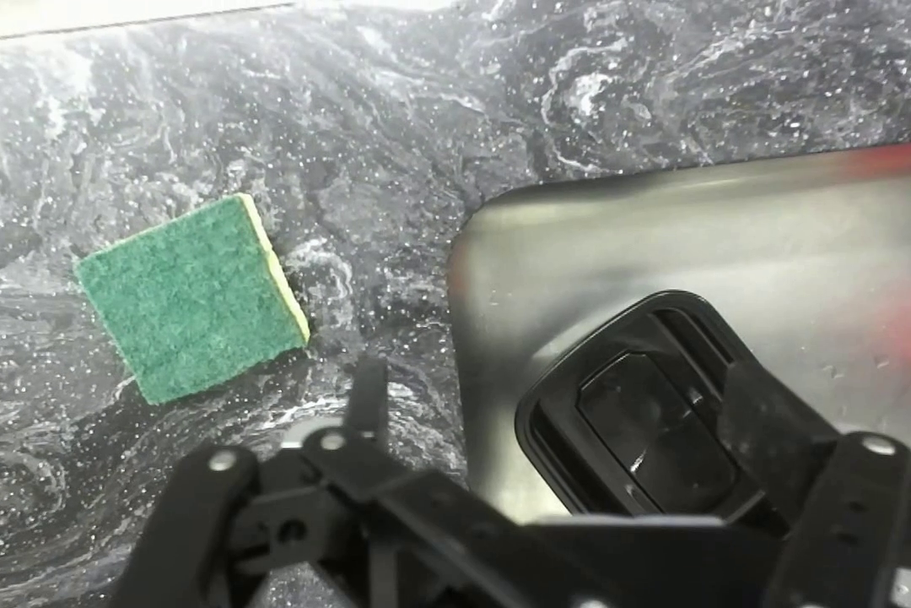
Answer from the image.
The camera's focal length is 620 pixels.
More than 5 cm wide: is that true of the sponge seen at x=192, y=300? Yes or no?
Yes
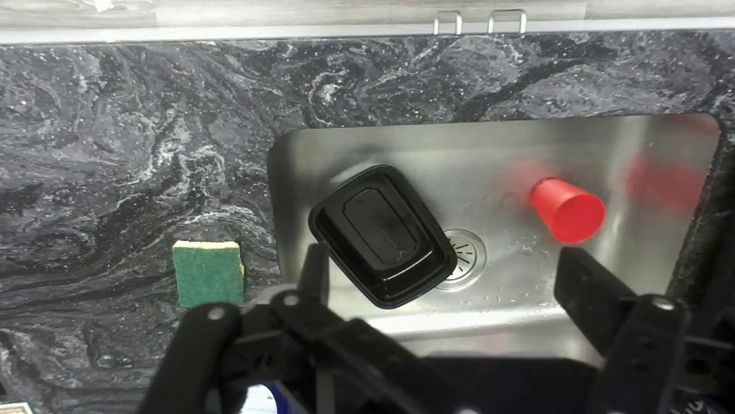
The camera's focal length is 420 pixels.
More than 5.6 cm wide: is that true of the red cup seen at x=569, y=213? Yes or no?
Yes
